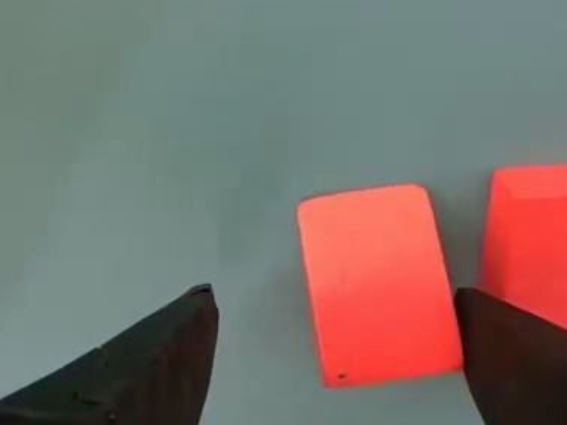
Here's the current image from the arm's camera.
(1) The spot at <451, 364> is how far from the camera? Answer in centimeters. Number only.
Solution: 9.7
(2) Quick one: the spot at <23, 143> nearer the lens than the spot at <301, 311>? Yes or no?
Solution: Yes
(3) Depth estimate for the spot at <463, 2>, please. Answer in centimeters. Number only.
Solution: 9.6
(4) Measure the straight-line distance from the spot at <301, 311> to the spot at <451, 364>. Answer in centimeters. Number only.
Solution: 4.3
(5) From the camera's point of view, is the spot at <420, 63> more than 4 centimetres away? Yes or no?
Solution: Yes
(6) Give the depth of the spot at <113, 173> relative to the camera. Answer in centimeters. Number only.
Solution: 10.8
(7) what is distance of the spot at <81, 280> to the camera
Answer in centimeters. Number only.
Solution: 12.0
